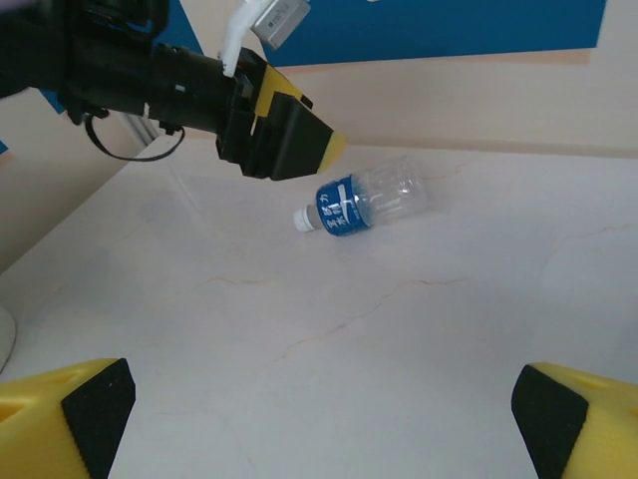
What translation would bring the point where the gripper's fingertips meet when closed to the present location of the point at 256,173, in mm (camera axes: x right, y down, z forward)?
(-47, -84, 203)

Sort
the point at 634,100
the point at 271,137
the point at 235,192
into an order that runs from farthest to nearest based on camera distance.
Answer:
the point at 235,192 → the point at 634,100 → the point at 271,137

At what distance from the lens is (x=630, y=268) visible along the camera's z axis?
35.3 cm

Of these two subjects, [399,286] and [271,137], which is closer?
[271,137]

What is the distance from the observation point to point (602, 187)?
1.395ft

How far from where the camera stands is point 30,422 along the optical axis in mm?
64

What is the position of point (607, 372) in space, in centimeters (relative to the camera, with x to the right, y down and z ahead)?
(22.6, 10.3, 30.1)

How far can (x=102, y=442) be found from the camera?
0.275 feet

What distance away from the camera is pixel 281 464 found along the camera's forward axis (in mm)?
320

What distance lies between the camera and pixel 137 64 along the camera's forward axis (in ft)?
0.867

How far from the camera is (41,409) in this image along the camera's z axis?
6.7 centimetres

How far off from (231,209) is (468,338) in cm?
37.9

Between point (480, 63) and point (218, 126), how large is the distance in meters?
0.323

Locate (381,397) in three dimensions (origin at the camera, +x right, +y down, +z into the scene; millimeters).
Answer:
(55, 136, 336)

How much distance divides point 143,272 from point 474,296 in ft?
1.392

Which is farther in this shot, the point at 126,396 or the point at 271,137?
the point at 271,137

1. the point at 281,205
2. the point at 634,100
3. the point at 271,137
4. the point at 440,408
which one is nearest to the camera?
the point at 271,137

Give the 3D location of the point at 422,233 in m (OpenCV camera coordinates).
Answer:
(0.121, -0.007, 0.452)

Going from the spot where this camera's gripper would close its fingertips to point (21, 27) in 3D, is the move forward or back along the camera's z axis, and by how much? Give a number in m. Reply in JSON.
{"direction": "forward", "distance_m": 0.126}

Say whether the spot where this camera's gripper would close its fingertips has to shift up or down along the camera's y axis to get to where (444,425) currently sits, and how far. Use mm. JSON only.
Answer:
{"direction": "down", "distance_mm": 113}

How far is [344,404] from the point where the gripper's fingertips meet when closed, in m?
0.271

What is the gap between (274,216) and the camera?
54.8cm

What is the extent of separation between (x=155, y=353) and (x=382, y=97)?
437 mm

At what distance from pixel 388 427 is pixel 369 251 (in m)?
0.195

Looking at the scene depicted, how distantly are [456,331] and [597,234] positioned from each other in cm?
17.9

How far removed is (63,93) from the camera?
254 mm

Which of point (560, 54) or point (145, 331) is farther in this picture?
point (145, 331)
